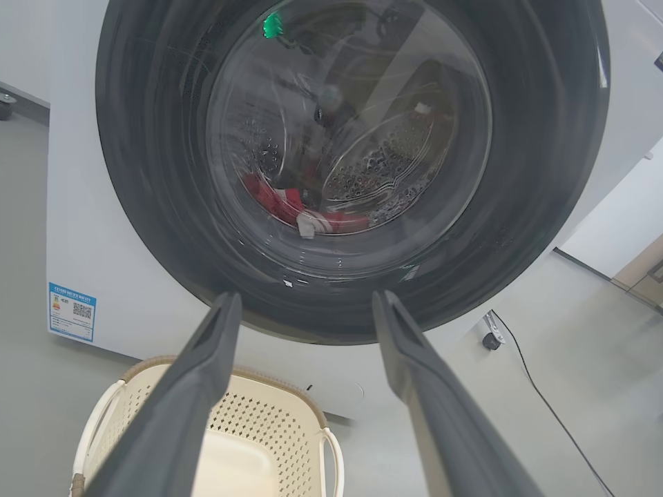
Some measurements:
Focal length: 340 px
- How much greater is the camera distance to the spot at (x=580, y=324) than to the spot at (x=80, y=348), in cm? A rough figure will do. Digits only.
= 126
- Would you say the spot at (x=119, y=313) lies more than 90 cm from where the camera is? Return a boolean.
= false
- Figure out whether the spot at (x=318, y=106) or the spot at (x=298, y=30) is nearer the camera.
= spot at (x=298, y=30)
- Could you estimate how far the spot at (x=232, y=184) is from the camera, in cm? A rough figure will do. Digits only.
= 35
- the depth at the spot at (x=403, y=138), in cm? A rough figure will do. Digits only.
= 37
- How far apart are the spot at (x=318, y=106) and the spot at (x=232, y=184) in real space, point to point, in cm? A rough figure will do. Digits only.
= 12
